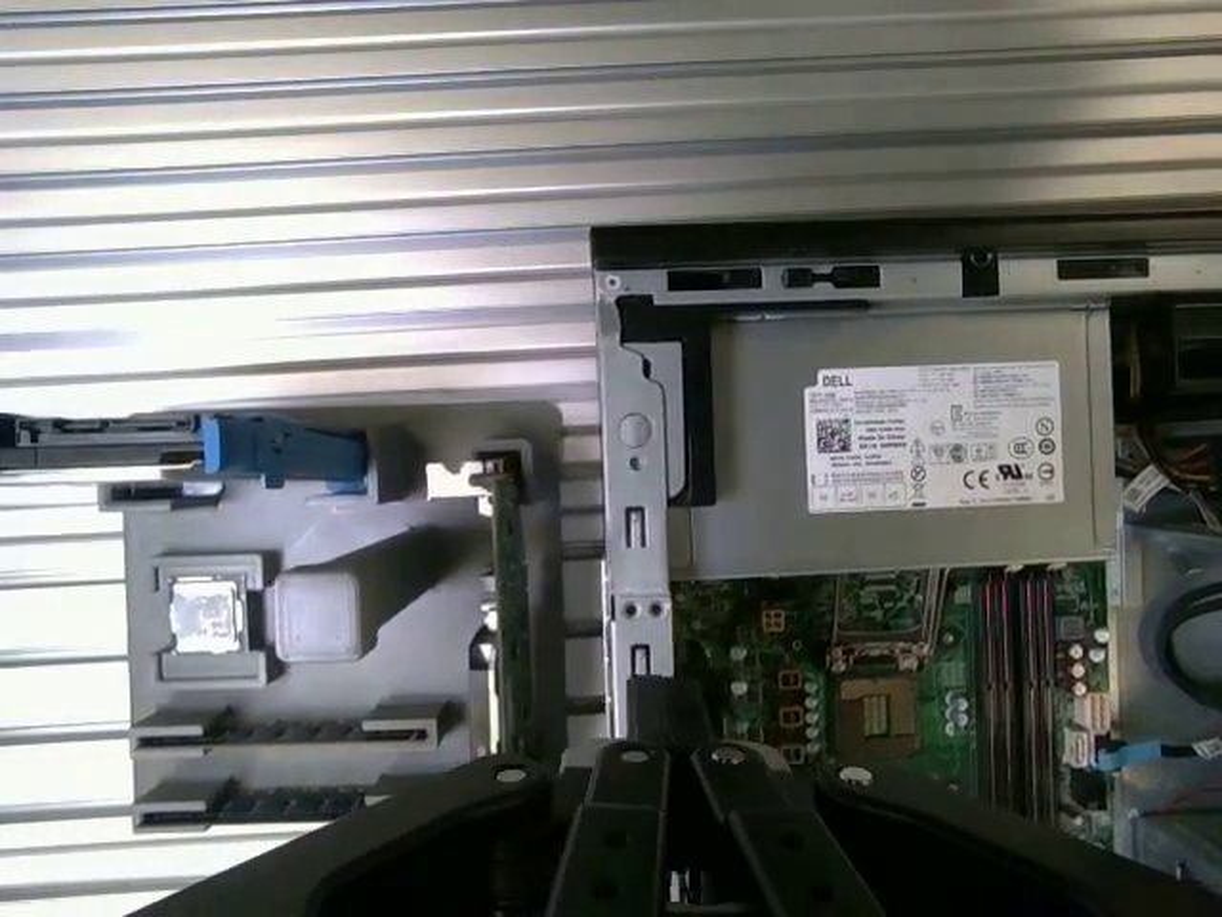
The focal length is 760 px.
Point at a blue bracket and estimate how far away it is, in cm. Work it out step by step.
Position in the image: (277, 449)
Edge pixels: (282, 486), (286, 420)
Apparent span = √((286 - 282)² + (486 - 420)²) = 66 px
Physical span ≈ 2.3 cm
Depth = focal length × physical span / apparent span = 760 × 2.3 / 66 = 26.5 cm
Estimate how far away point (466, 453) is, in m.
0.37
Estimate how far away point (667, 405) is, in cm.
20.9
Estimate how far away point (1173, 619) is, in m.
0.38
